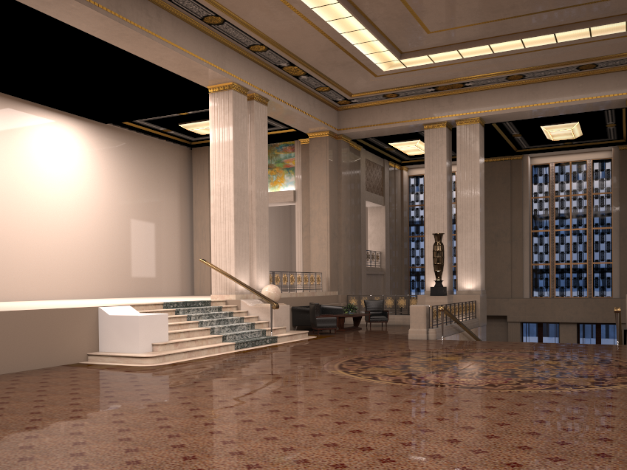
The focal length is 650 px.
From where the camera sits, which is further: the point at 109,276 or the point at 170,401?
the point at 109,276

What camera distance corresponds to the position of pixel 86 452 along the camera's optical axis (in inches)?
197

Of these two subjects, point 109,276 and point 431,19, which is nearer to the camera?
point 431,19

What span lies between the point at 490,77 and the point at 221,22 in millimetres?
8309

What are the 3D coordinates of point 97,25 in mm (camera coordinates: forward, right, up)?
(12878, -4144, 4006)

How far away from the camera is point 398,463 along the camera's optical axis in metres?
4.63

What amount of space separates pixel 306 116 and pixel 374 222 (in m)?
7.78

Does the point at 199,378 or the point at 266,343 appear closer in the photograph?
the point at 199,378

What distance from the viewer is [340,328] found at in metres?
18.1

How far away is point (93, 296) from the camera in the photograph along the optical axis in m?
19.4

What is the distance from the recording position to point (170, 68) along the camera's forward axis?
50.5 ft

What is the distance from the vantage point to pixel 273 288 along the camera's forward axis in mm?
15931

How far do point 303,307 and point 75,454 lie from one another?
1344 centimetres

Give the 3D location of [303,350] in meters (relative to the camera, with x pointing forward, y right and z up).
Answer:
(12.98, -0.19, -2.32)

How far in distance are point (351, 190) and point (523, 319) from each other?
8.65 meters

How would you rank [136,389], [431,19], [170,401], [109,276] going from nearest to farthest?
[170,401]
[136,389]
[431,19]
[109,276]

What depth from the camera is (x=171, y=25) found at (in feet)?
46.8

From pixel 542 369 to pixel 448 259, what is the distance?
10865 millimetres

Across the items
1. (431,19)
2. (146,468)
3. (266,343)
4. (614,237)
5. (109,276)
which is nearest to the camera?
(146,468)

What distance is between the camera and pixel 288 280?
19094 millimetres

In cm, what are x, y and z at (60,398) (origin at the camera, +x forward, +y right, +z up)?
(757, -301, -194)

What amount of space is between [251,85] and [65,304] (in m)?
7.36

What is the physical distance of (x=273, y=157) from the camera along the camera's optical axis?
2339cm
